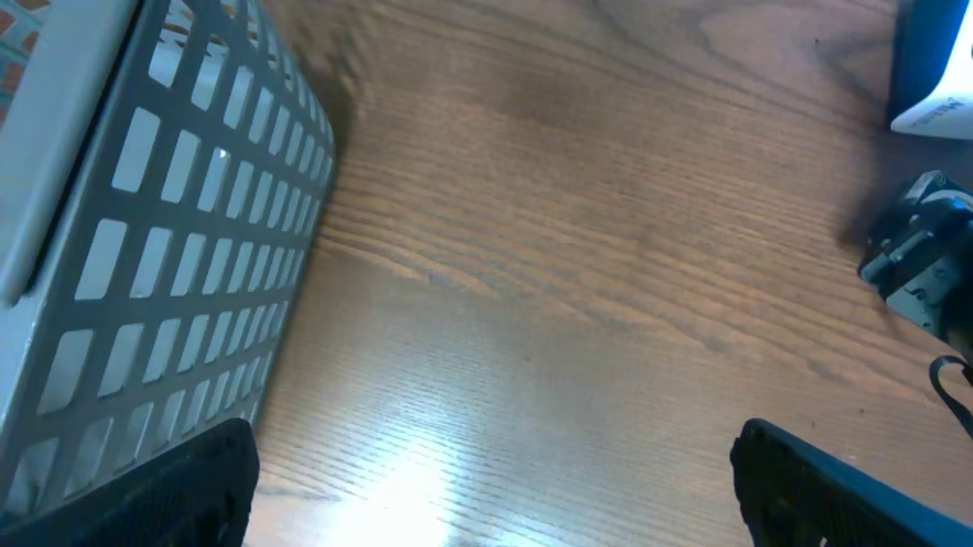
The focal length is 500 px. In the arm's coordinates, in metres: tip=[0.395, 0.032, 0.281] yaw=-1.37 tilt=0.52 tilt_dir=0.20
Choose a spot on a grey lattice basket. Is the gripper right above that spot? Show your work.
Grey lattice basket: pixel (143, 324)
Spot straight below the gripper: (487, 342)
Error right in the picture ≈ -0.132 m
Error up in the picture ≈ 0.020 m
Picture right, in the arm's axes = (cos(yaw), sin(yaw)) = (cos(-1.37), sin(-1.37)) = (0.199, -0.980)
Picture up, in the arm's axes = (-sin(yaw), cos(yaw)) = (0.980, 0.199)
Move = error right · picture right + error up · picture up = -0.132 · (0.199, -0.980) + 0.020 · (0.980, 0.199) = (-0.007, 0.133) m
New position = tip + move = (0.395, 0.032) + (-0.007, 0.133) = (0.388, 0.165) m
Length of the move = √((-0.007)² + 0.133²) = 0.133 m
Lined up (within 0.02 m)? 0.133 ≥ 0.02, so no
